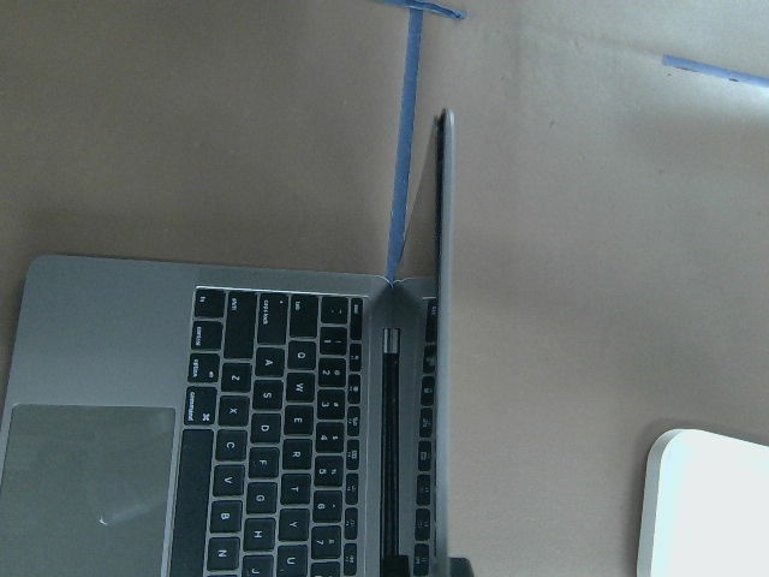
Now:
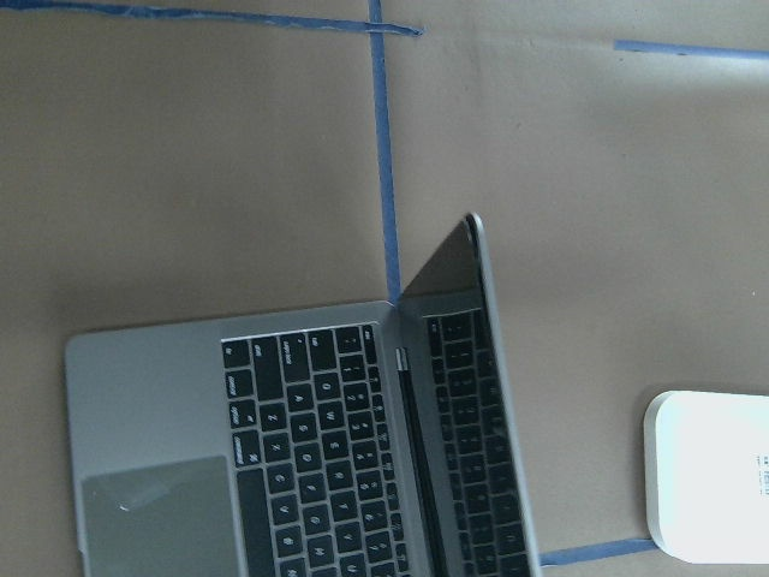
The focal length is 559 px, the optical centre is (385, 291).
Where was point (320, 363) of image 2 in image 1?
[299, 329]
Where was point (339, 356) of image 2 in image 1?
[321, 325]
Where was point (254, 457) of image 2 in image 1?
[206, 416]
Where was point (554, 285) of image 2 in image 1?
[567, 293]
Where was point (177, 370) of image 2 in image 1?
[142, 309]
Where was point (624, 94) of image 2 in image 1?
[668, 111]
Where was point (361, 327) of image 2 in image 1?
[350, 299]
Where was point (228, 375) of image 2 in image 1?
[197, 324]
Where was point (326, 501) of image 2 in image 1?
[276, 480]
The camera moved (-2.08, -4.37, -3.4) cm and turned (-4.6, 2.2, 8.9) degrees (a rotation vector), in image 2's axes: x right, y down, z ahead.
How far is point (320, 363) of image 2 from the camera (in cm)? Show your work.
Match in image 1: (299, 329)
Lens distortion: small
With the camera's turn undone = (299, 329) rotated by (4.6, -2.2, -8.9) degrees = (281, 299)
Shift in y = 299 - 363 = -64 px
Pixels from centre = 299 - 291 = 8 px
Depth = (focal length * move down - pixels from centre * move ahead) / shift = (559 * (-4.37) - 8 * (-3.4)) / (-64) = (-2442.83 - (-27.2)) / (-64) = -2415.63 / (-64) = 37.7 cm
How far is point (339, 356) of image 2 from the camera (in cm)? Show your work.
Match in image 1: (321, 325)
Lens distortion: small
With the camera's turn undone = (321, 325) rotated by (4.6, -2.2, -8.9) degrees = (302, 291)
Shift in y = 291 - 356 = -65 px
Pixels from centre = 291 - 291 = 0 px
Depth = (focal length * move down - pixels from centre * move ahead) / shift = (559 * (-4.37) - 0 * (-3.4)) / (-65) = (-2442.83 - 0) / (-65) = -2442.83 / (-65) = 37.6 cm
